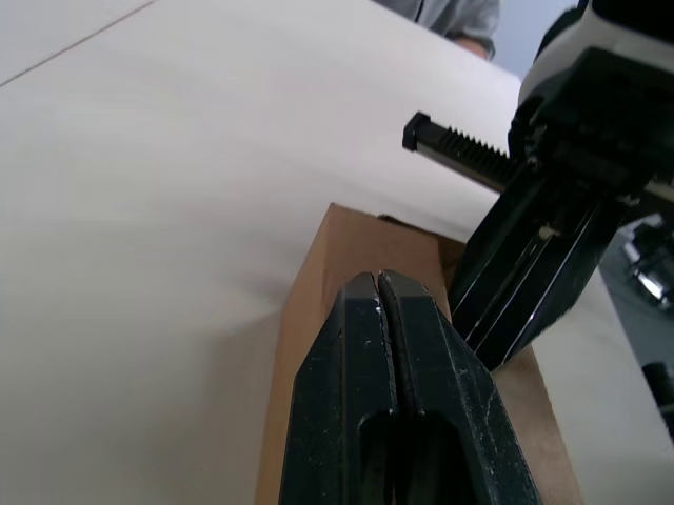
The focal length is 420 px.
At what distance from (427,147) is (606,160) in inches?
2.48

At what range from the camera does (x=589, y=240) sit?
0.380ft

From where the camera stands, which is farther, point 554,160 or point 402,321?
point 554,160

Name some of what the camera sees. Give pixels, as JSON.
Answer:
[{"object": "box", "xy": [316, 305]}]

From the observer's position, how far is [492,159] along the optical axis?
146 mm

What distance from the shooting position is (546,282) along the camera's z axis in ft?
0.361

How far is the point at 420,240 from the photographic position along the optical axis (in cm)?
12.0

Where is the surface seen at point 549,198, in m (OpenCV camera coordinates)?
(0.062, -0.016, 0.120)

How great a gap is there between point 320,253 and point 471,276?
0.042m

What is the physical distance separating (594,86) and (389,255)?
0.237 ft

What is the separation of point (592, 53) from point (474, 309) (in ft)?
0.261

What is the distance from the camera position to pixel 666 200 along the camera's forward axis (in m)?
0.111

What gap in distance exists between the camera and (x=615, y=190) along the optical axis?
4.54 inches

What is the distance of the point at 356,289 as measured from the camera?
78mm

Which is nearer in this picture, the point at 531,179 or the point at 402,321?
the point at 402,321

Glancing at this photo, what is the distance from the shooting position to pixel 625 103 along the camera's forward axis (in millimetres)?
108

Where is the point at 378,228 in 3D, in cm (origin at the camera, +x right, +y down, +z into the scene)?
(1.2, -0.7, 11.9)
